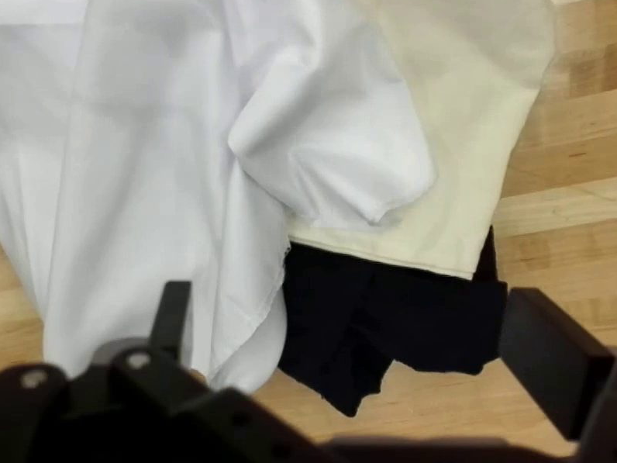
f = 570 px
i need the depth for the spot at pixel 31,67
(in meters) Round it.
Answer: Depth: 0.26 m.
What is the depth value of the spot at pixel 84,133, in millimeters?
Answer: About 264 mm.
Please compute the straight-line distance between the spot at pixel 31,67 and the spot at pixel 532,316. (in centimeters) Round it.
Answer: 24 cm or so.
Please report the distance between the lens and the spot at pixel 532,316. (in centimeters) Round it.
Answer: Roughly 15 cm.
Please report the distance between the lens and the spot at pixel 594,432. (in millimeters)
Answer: Roughly 94 mm from the viewpoint.
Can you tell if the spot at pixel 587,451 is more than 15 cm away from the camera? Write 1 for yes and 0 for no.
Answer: 0
